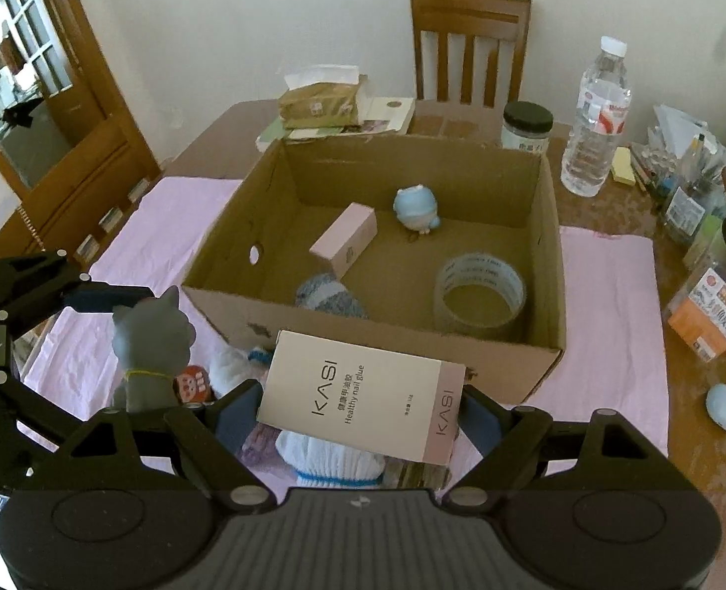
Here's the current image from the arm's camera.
How much farther from the viewer is the tissue pack at (318,100) than the pink-and-white KASI nail glue box at (363,399) (millimetres)?
Answer: 380
The tape roll at (480,292) from the tissue pack at (318,100), distance (millimetres)?
Answer: 377
Tell me whether the surface at (157,314) is closer to the camera than the dark-lidded jar at (527,125). (Y/N)
Answer: Y.
If I'm looking through this camera, how far away is the pink mat at (607,309) (millimetres)?
Answer: 326
How far apart are the pink-and-white KASI nail glue box at (363,399) and the cardboard box at (472,354) in real space, point to point (millimetres)?
Answer: 126
